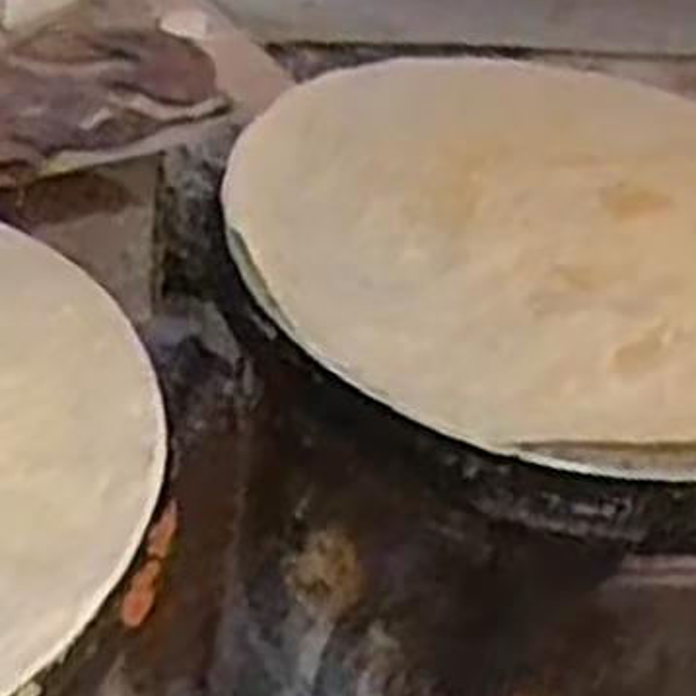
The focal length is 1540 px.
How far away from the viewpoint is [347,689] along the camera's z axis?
885mm

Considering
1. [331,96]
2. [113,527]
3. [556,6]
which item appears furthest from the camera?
[556,6]

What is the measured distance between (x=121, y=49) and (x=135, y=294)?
0.18 metres

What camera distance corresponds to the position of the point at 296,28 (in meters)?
1.34

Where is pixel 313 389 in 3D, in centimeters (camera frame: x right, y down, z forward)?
(-1.7, 2.0, 76.1)

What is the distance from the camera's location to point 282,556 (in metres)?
0.88

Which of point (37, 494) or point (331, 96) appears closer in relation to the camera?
point (37, 494)

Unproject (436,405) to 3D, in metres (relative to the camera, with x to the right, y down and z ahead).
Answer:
(0.042, 0.027, 0.727)

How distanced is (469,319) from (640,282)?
0.10m

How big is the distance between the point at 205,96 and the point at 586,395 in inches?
15.96

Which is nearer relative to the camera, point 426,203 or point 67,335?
point 67,335

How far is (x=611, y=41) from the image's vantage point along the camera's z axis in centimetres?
138.8

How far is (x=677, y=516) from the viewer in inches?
28.45

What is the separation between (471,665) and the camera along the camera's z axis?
0.82 metres

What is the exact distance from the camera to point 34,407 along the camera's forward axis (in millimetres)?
668

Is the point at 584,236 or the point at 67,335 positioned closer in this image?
the point at 67,335

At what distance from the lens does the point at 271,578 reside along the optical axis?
2.967ft

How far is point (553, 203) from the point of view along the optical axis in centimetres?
84.8

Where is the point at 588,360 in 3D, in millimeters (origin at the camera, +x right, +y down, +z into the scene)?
(118, 6, 758)

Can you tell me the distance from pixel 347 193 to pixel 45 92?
0.29 metres

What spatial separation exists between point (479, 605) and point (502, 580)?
2.4 centimetres

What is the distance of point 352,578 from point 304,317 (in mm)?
164

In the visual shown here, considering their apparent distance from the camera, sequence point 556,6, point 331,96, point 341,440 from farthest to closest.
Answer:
1. point 556,6
2. point 331,96
3. point 341,440
